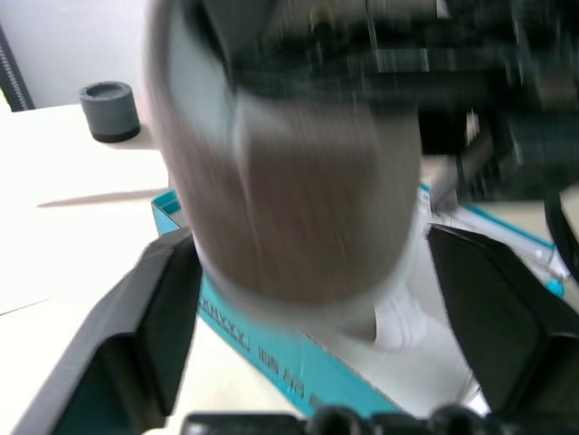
Depth estimate for the shoe seen at (289,200), please. Report lengths in centimetres.
~7.7 cm

Depth estimate for the spot at (172,259), please. Report lengths in centimetres.
~7.5 cm

Depth estimate for the spot at (509,71), please. Report lengths in centimetres.
~8.3 cm

